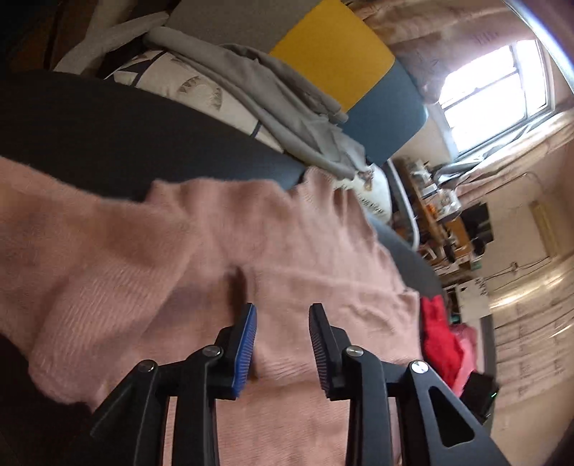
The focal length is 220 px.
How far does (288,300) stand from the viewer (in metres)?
0.199

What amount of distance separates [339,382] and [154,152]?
0.239 meters

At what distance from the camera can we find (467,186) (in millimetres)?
1278

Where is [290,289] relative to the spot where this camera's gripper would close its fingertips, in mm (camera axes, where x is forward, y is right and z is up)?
(74, 8, -3)

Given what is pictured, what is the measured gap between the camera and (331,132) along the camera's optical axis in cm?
68.7

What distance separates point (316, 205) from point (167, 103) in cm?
24.8

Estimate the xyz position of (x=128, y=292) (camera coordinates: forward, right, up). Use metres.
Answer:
(0.108, -0.092, -0.026)

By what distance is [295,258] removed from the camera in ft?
0.755

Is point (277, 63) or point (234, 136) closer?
point (234, 136)

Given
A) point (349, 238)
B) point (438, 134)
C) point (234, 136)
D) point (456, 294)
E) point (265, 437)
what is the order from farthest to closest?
point (456, 294) > point (438, 134) > point (349, 238) > point (234, 136) > point (265, 437)

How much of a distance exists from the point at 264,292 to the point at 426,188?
1.531 meters

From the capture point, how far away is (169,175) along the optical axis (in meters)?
0.188

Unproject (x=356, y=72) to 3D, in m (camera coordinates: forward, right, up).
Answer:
(0.599, 0.278, 0.659)

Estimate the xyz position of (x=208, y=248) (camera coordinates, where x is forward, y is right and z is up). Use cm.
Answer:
(17.2, -5.9, 0.1)

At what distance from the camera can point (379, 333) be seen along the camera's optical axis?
0.288 meters

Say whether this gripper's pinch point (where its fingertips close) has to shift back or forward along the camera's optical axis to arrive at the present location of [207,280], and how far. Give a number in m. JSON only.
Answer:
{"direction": "forward", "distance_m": 0.033}

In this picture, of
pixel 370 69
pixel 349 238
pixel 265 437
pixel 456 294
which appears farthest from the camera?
pixel 456 294

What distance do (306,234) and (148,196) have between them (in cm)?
17.4

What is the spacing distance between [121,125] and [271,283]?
9.14 inches

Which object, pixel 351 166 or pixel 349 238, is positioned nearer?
pixel 349 238

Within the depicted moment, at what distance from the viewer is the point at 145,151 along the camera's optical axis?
17.7cm

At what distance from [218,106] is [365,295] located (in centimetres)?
49.1

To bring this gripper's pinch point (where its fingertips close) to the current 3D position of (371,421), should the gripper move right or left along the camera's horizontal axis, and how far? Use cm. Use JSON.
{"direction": "right", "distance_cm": 2.5}

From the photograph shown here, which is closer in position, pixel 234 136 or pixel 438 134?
pixel 234 136

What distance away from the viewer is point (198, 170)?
21.3cm

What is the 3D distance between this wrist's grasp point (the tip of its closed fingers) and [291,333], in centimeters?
7.2

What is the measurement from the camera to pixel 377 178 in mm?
866
